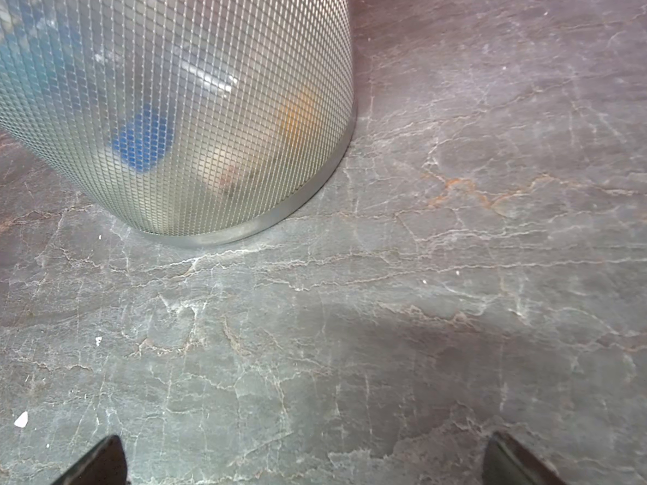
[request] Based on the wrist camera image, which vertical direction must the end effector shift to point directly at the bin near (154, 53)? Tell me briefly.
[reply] It's up.
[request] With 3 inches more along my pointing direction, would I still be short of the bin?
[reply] Yep
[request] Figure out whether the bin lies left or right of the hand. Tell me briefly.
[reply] I'd say left.
